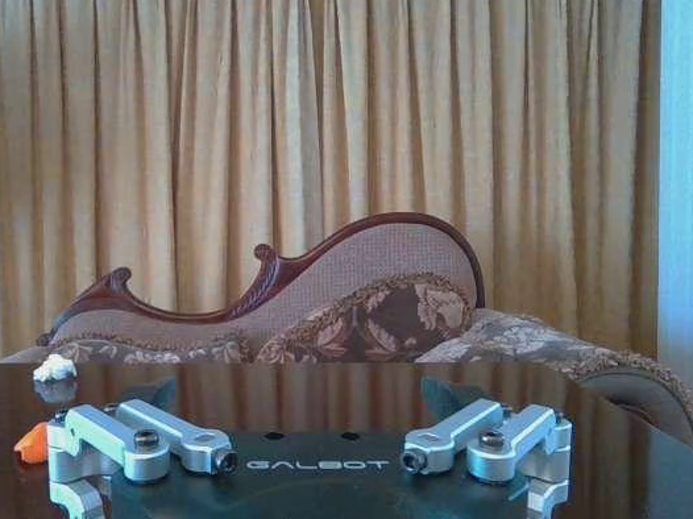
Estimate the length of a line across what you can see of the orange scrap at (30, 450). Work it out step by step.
Real span ≈ 3.2 cm
Edges: (30, 428), (30, 464)
Span in pixels = 464 − 428 = 36 px
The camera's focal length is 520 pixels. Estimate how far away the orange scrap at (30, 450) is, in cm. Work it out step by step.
Depth = focal length × real span / span in pixels = 520 × 3.2 / 36 = 46.2 cm
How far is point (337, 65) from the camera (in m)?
2.45
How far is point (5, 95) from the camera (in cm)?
252.5
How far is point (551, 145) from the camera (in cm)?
239.5
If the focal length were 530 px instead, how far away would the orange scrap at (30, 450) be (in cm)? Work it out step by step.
Depth = focal length × real span / span in pixels = 530 × 3.2 / 36 = 47.1 cm
